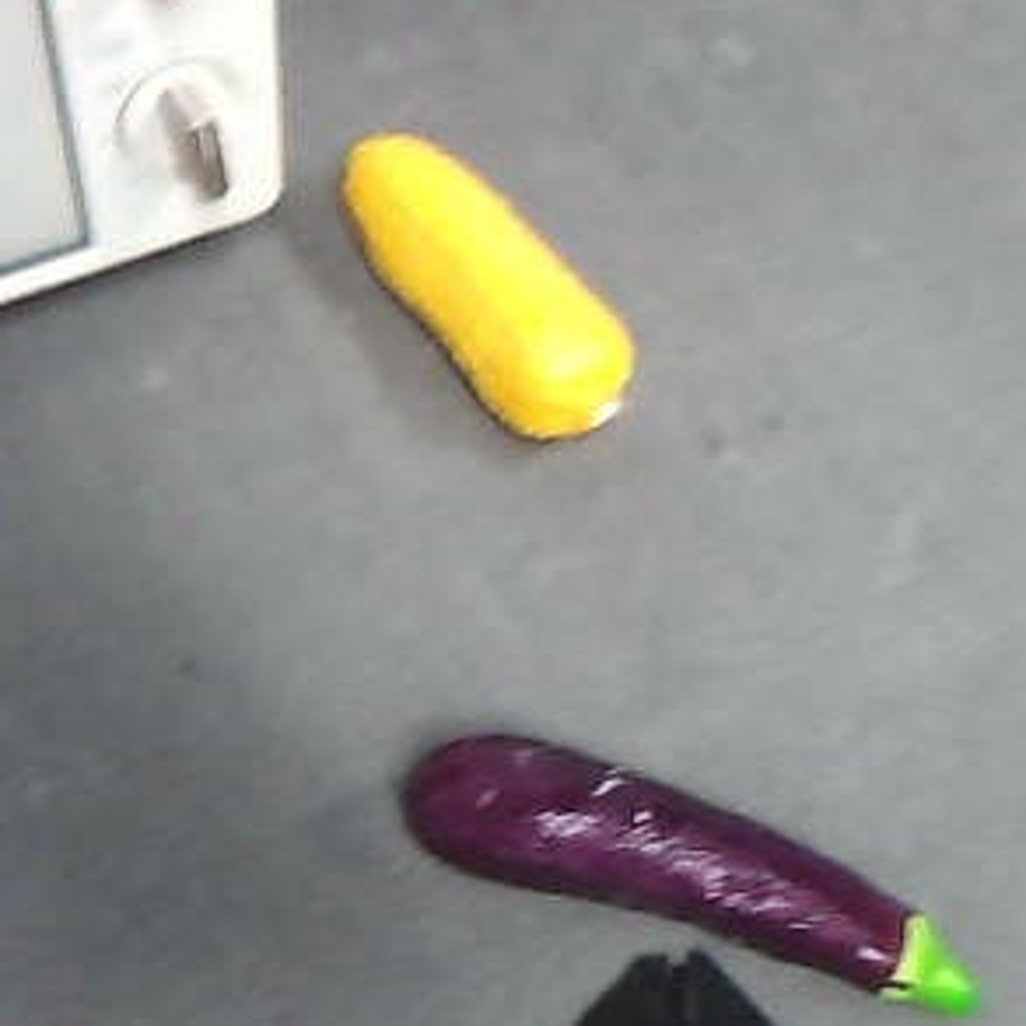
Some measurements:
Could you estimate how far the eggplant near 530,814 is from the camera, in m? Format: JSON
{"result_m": 0.43}
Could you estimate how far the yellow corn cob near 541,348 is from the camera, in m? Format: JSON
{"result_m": 0.50}
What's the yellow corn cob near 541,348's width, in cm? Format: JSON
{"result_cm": 5}
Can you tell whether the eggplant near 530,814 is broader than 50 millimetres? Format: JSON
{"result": false}
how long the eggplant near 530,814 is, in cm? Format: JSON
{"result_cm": 16}
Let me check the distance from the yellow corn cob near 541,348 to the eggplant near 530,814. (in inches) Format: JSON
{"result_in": 6}
